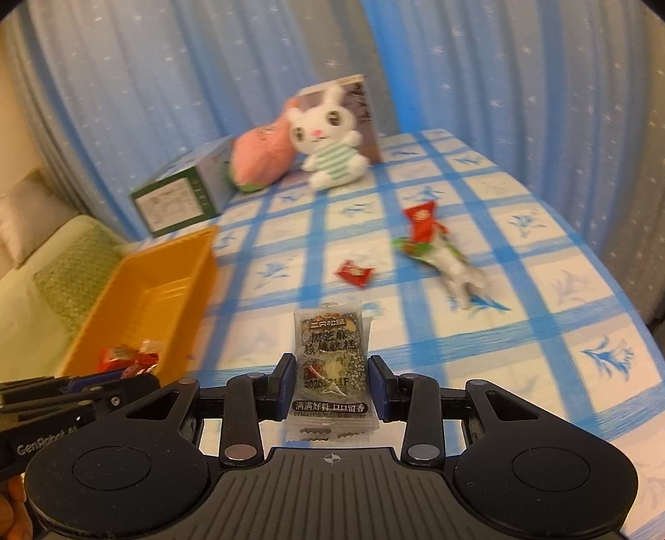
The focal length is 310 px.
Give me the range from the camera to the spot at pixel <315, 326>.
6.2 inches.
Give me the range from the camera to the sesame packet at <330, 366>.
5.5 inches.
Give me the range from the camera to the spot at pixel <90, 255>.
41.0 inches.
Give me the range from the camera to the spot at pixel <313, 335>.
6.1 inches.
